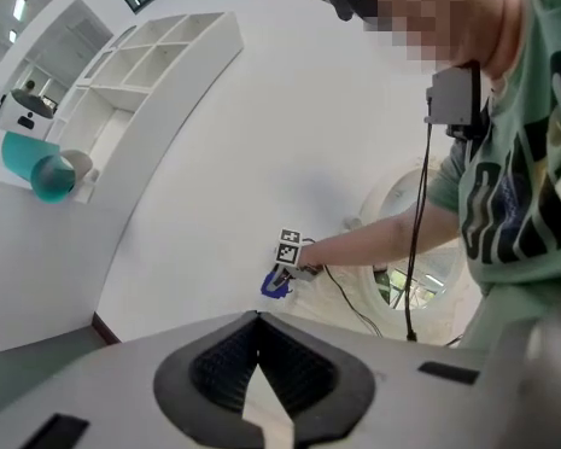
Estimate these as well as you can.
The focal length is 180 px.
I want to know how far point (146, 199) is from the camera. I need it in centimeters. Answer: The camera is 72.7 centimeters from point (146, 199).
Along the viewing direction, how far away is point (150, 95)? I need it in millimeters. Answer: The camera is 519 millimeters from point (150, 95).
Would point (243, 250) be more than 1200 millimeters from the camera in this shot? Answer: No
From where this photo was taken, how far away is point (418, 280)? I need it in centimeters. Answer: Estimated at 64.3 centimeters.
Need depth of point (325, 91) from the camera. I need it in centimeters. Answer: Around 74.1 centimeters.
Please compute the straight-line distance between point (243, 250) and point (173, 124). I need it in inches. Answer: Roughly 27.0 inches.
